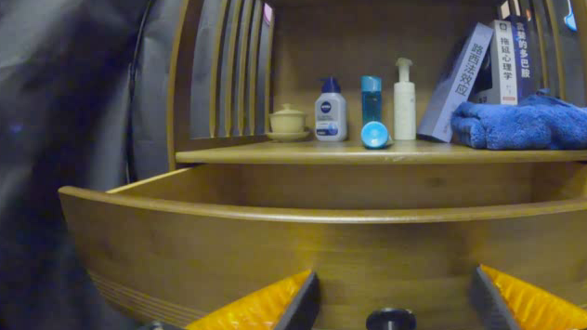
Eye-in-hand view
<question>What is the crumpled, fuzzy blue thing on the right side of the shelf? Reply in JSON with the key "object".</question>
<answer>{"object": "towel"}</answer>
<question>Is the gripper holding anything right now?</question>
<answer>No, the space between its orange fingers looks empty, with nothing gripped.</answer>
<question>The surface at (180, 33) or the drawer at (388, 231), which one's closer?</question>
<answer>The drawer at (388, 231).</answer>
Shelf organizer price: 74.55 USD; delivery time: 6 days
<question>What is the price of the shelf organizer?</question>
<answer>74.55 USD</answer>
<question>How far is the surface at (528, 41) to the drawer at (388, 231) (cm)? No need to be exact.</question>
<answer>51 cm.</answer>
<question>Less than 30 cm between the lens and the white pump bottle at (403, 100)?</question>
<answer>No.</answer>
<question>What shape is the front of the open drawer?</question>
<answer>The drawer front is curved, bowing outward.</answer>
